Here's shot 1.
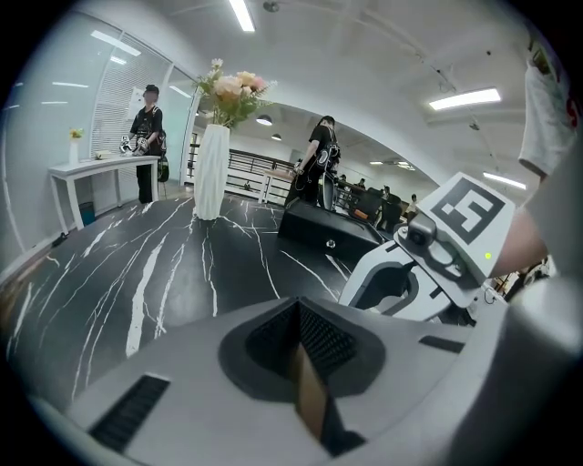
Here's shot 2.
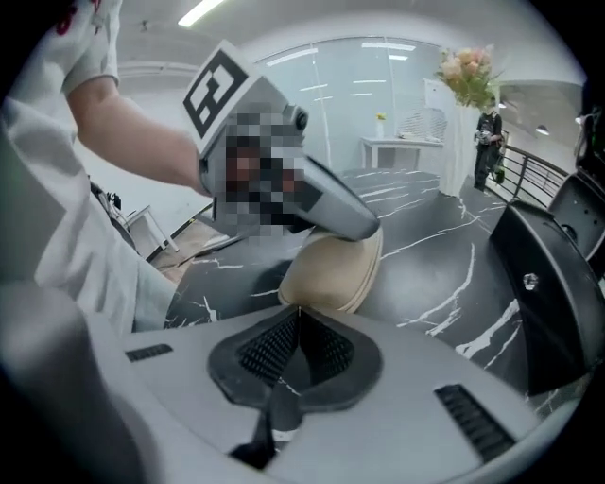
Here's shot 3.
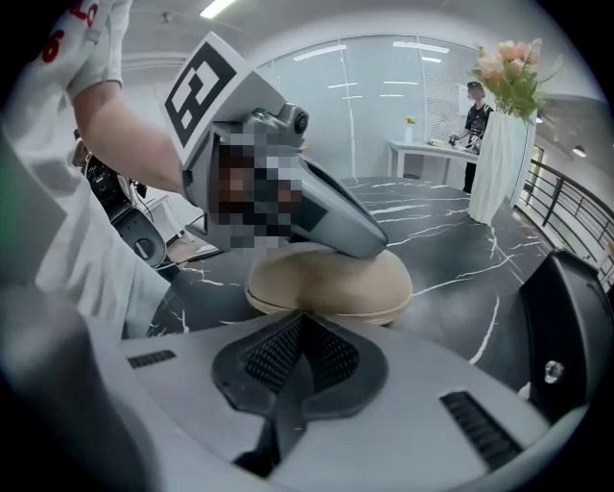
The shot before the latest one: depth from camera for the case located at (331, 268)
Somewhere near 113mm.
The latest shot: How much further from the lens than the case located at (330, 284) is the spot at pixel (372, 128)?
Around 1620mm, I think.
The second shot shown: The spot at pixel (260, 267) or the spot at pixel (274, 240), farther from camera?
That's the spot at pixel (274, 240).
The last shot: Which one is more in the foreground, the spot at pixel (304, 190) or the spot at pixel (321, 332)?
The spot at pixel (321, 332) is closer.
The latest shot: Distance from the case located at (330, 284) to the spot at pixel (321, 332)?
Somewhere around 39mm.
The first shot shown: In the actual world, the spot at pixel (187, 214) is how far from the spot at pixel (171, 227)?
Roughly 72mm in a straight line.
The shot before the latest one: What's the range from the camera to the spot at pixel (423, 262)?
Close to 150mm.
